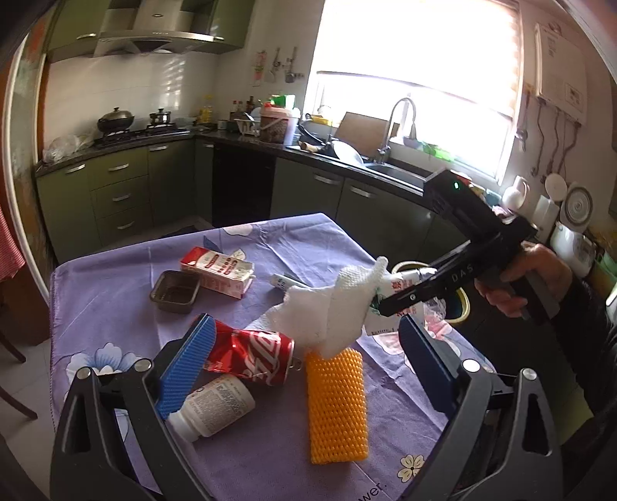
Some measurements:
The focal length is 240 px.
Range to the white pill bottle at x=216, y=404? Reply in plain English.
The white pill bottle at x=216, y=404 is at a depth of 17.0cm.
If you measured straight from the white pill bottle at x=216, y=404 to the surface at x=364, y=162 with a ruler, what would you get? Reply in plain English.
The white pill bottle at x=216, y=404 and the surface at x=364, y=162 sit about 127.0cm from each other.
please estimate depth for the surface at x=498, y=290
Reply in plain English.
Along the camera's viewing axis, the surface at x=498, y=290 is 18.5cm out.
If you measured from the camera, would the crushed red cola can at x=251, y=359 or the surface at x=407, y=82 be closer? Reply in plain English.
Comparing the crushed red cola can at x=251, y=359 and the surface at x=407, y=82, the smaller distance from the camera belongs to the crushed red cola can at x=251, y=359.
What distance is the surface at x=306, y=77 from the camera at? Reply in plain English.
The camera sees the surface at x=306, y=77 at a depth of 140.3cm.
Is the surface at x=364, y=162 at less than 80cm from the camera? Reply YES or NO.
NO
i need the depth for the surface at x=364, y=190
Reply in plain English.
The surface at x=364, y=190 has a depth from the camera of 92.6cm.
